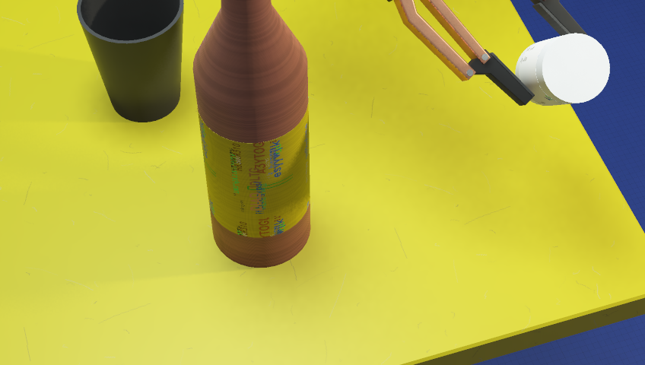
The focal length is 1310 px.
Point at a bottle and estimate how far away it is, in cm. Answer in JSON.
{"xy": [563, 69], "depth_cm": 86.3}
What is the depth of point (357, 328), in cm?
96.0
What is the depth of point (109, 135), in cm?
107.1
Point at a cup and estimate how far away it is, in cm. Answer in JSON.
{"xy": [138, 63], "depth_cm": 100.9}
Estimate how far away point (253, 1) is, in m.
0.80
